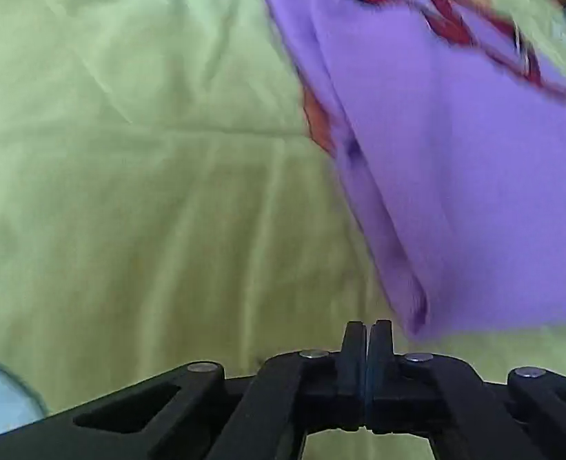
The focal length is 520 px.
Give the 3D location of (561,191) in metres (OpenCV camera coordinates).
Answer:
(0.201, -0.028, 0.335)

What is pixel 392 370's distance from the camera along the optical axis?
104 mm

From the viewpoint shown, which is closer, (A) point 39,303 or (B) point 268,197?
(A) point 39,303

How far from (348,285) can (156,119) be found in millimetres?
98

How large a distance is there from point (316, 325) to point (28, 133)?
0.396 feet

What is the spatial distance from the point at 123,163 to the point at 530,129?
0.321 meters

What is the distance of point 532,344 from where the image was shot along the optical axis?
234 millimetres

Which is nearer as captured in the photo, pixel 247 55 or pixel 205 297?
pixel 205 297

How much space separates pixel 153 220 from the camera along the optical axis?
16.8 centimetres

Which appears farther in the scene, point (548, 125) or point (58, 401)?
point (548, 125)

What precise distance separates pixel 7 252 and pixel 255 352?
0.084 meters

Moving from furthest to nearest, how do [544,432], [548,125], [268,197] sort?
[548,125] > [268,197] > [544,432]

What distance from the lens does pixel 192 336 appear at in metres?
0.155

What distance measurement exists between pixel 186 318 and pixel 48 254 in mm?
47

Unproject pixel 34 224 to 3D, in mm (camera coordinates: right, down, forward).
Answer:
(-77, -1, 144)

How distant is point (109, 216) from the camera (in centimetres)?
16.0

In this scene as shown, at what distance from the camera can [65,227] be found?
0.150 m

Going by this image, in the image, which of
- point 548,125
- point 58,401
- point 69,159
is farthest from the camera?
point 548,125

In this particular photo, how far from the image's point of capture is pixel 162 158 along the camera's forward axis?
0.602ft

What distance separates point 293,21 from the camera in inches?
10.45

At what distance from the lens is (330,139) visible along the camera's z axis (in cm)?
23.7

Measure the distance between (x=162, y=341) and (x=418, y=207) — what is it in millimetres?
136

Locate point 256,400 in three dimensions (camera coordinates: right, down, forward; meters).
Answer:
(-0.005, 0.029, 0.084)
